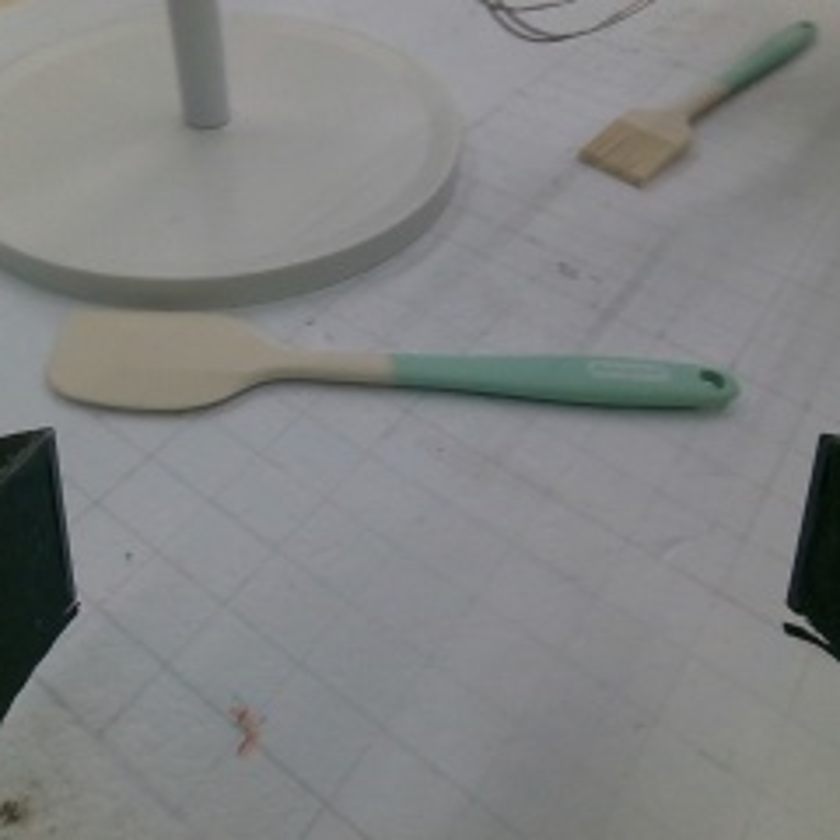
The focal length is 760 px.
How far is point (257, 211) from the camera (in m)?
0.271
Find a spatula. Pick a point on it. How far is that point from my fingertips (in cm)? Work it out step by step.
Where the fingertips would meet: pixel (419, 468), depth ≈ 11.4 cm
Spatula: pixel (383, 365), depth ≈ 22.9 cm
Ahead = object depth - fingertip depth = 22.9 - 11.4 = 11.5 cm
Right of the fingertips ≈ -0.1 cm
Down from the fingertips ≈ -2.3 cm
Straight-line distance = sqrt(ahead^2 + right^2 + down^2) = sqrt(11.5^2 + (-0.1)^2 + (-2.3)^2) = 11.7 cm
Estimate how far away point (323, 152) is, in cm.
29.8
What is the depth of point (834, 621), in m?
0.092
